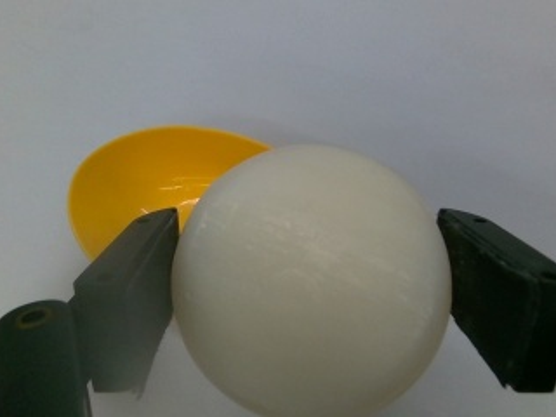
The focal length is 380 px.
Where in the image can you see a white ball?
(310, 280)

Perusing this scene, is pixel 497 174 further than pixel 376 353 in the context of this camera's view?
Yes

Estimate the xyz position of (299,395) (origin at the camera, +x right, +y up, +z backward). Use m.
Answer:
(0.004, -0.038, -0.077)

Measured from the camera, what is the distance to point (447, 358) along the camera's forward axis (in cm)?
17.1

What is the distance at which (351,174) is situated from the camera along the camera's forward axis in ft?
0.284

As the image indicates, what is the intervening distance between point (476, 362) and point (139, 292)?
16.1 centimetres

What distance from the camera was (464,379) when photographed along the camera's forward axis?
0.551 ft

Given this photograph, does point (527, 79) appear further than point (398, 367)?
Yes

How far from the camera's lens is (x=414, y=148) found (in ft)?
0.678

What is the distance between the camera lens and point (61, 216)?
0.726ft

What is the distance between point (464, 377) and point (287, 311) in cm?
13.3

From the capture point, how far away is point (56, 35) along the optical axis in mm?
271

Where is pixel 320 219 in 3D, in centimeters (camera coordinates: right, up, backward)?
(0.9, -0.2, -8.0)

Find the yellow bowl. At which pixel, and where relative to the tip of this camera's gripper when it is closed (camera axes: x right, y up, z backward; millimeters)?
[143, 179], offset (-72, 20, -66)

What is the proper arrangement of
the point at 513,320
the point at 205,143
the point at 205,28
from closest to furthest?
the point at 513,320, the point at 205,143, the point at 205,28

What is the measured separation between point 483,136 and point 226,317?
0.605 feet

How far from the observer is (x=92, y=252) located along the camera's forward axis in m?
0.157

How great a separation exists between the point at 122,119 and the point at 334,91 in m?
0.134

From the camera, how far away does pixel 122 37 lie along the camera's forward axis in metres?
0.262
